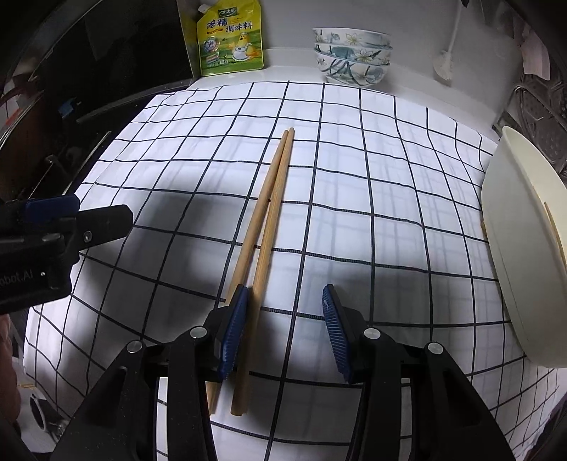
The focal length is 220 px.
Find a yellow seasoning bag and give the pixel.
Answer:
(230, 38)

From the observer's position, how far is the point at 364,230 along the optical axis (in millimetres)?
148

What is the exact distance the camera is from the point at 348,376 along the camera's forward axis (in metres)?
0.065

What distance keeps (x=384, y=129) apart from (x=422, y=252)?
15.4 centimetres

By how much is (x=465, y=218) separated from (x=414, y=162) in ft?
0.252

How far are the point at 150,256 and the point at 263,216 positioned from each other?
0.296 feet

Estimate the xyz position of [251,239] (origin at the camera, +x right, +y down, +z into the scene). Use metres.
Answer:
(-0.022, -0.002, 0.142)

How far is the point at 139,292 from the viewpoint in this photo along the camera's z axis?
126 millimetres

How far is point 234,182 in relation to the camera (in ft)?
0.557

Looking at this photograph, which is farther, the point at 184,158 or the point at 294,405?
the point at 184,158

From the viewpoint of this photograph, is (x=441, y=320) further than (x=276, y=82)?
No

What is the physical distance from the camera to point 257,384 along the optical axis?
0.102 m

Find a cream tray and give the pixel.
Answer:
(524,248)

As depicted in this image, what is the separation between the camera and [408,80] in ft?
0.955

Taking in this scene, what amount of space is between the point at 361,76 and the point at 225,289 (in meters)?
0.310

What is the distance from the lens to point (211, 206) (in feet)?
0.522

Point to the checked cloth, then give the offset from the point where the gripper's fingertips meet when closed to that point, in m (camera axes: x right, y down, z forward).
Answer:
(354, 177), offset (0.058, -0.091, 0.043)

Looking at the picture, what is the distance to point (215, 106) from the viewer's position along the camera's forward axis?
229 mm

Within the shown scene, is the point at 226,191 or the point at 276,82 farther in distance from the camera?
the point at 276,82

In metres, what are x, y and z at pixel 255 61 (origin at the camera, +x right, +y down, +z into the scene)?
(-0.054, -0.335, 0.301)
